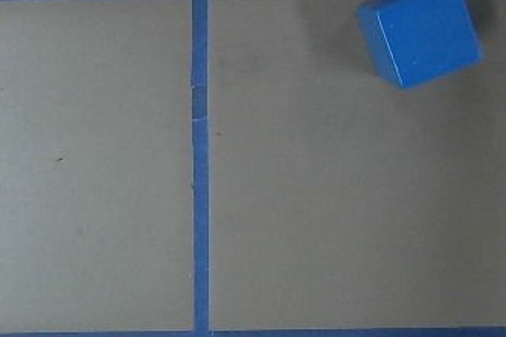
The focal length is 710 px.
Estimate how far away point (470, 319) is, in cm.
48.6
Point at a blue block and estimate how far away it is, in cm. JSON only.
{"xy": [418, 29], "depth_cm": 39.6}
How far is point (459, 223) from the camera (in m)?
0.472
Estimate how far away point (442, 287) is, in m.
0.482
